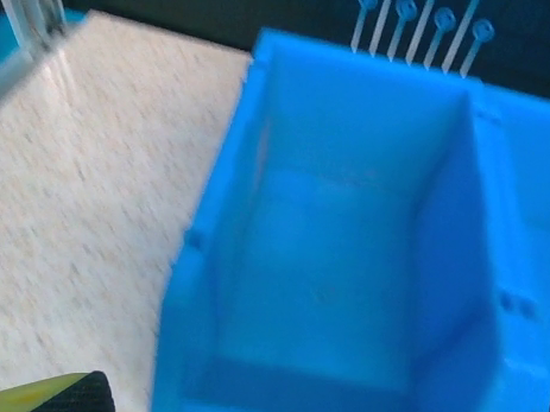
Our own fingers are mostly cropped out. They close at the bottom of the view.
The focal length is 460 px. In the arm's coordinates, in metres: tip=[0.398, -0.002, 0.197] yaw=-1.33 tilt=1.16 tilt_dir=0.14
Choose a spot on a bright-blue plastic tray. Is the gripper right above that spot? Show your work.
Bright-blue plastic tray: at (416, 242)
Going straight down, the gripper lands: below the image
Error right in the image ≈ 0.105 m
Error up in the image ≈ 0.183 m
Image right, in the arm's axes = (cos(yaw), sin(yaw)) = (cos(-1.33), sin(-1.33)) = (0.238, -0.971)
Image up, in the arm's axes = (-sin(yaw), cos(yaw)) = (0.971, 0.238)
Move = error right × image right + error up × image up = 0.105 × (0.238, -0.971) + 0.183 × (0.971, 0.238) = (0.203, -0.058) m
Goal = tip + move = (0.398, -0.002) + (0.203, -0.058) = (0.601, -0.060) m
Distance to move = √(0.203² + (-0.058)²) = 0.211 m
Lined up (within 0.02 m)? 0.211 ≥ 0.02, so no
